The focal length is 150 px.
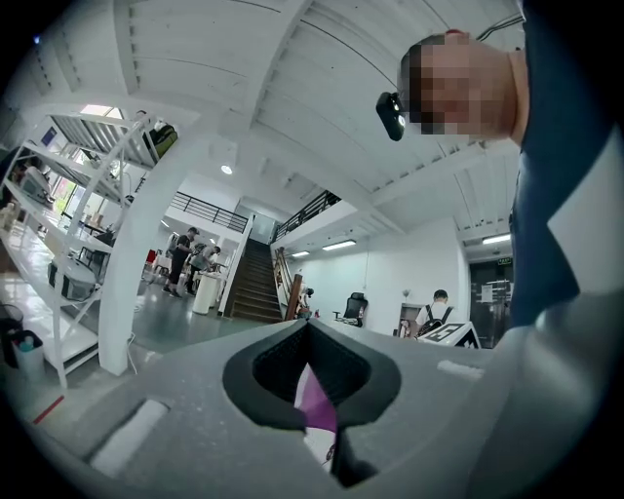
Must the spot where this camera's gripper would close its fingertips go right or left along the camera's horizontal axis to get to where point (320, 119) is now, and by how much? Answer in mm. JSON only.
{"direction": "right", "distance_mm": 100}

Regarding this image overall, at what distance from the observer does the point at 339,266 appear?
171.43 inches

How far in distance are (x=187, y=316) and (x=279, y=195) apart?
721.7cm

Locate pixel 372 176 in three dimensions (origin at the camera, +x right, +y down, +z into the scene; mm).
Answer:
(910, -1036, 1926)

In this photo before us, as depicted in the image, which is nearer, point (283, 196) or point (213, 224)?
point (213, 224)

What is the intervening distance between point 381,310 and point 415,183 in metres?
2.44

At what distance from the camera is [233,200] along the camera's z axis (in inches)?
276.42

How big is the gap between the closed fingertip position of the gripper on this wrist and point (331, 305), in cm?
433.3

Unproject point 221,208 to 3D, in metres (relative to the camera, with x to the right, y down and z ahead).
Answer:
(-4.457, -2.008, 6.624)

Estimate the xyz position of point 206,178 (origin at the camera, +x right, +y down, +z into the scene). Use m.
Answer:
(-5.331, -3.543, 6.201)

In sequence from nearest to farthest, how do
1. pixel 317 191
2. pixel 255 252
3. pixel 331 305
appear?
pixel 331 305 < pixel 255 252 < pixel 317 191

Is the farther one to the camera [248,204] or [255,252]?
[248,204]

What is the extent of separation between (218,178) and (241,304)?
6711 millimetres

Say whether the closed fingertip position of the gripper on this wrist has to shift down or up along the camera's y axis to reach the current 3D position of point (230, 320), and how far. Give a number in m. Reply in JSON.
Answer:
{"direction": "down", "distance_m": 1.371}

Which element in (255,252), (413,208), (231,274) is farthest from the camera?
(255,252)

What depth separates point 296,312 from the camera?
4.04m

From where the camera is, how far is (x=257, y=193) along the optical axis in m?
7.33

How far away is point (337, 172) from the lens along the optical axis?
76.90 inches

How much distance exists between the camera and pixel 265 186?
24.649 ft

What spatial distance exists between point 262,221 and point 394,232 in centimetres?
708.6

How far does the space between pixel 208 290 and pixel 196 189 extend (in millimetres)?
6360

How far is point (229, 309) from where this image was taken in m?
2.67

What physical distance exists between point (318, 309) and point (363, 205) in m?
3.53

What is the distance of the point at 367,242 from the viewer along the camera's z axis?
12.246ft

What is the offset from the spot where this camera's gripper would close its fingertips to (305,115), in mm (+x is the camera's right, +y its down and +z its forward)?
(-60, -1503, 1174)

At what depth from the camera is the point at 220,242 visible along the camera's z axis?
20.407 feet

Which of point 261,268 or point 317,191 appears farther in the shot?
point 317,191
